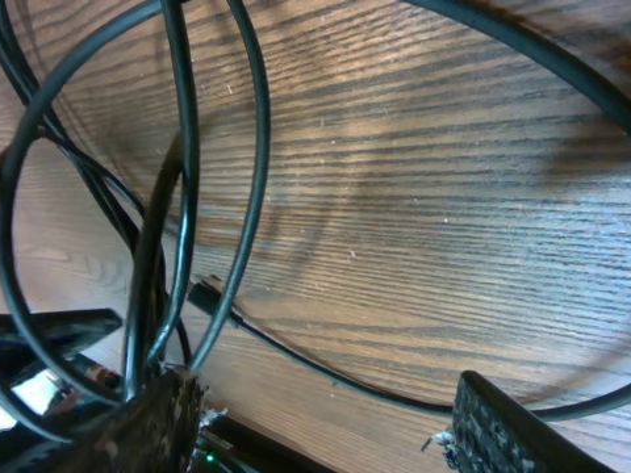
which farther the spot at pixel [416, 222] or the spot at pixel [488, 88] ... The spot at pixel [416, 222].
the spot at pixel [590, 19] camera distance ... 7.5 centimeters.
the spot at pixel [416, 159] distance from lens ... 11.5 centimeters.
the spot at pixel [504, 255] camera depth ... 11.8 centimeters.
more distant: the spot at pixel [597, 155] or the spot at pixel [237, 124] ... The spot at pixel [237, 124].
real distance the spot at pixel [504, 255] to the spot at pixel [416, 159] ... 3.7 centimeters.
